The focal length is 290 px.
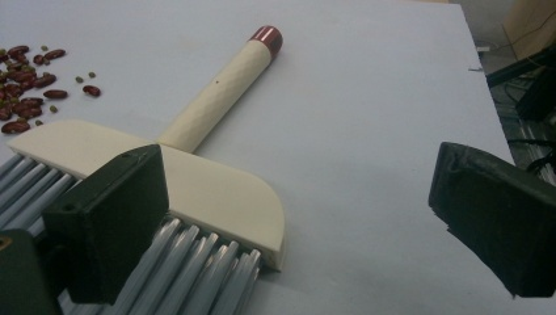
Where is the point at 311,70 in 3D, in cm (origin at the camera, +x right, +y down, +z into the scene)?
(2.7, -6.9, 22.6)

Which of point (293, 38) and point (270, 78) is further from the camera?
point (293, 38)

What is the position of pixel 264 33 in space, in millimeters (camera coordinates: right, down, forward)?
(-11, -98, 227)

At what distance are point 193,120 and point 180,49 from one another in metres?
0.118

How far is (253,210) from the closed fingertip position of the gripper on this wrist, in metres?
0.036

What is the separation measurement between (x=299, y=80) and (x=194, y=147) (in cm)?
9.6

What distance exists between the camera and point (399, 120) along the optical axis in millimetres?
184

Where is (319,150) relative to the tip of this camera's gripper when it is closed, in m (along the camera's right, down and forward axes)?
(0.016, -0.011, 0.057)

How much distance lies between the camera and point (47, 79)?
0.742ft

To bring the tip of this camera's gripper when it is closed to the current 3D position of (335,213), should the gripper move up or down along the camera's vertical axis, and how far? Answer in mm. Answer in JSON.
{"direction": "down", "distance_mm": 21}

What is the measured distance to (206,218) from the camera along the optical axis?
13.4 centimetres

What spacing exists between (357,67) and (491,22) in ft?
5.267

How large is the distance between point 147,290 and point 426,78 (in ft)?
0.734

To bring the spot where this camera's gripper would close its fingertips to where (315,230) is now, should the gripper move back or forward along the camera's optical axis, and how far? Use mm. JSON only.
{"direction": "forward", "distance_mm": 23}

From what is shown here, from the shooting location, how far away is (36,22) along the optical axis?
30.9cm

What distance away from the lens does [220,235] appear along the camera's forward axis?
131 mm

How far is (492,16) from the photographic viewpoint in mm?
1370

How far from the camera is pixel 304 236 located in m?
0.134

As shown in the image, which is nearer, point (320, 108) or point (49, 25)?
point (320, 108)

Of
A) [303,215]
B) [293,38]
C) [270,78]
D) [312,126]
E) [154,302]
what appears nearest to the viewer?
[154,302]

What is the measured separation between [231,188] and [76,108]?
14.7cm

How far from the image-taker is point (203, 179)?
14.8cm

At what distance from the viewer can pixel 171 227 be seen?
5.19 inches

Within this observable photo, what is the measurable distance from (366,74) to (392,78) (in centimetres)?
2.0

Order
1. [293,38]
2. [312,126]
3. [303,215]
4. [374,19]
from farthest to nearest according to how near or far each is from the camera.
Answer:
[374,19], [293,38], [312,126], [303,215]

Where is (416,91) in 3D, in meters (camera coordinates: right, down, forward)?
(0.099, -0.047, 0.203)

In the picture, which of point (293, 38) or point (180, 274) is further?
point (293, 38)
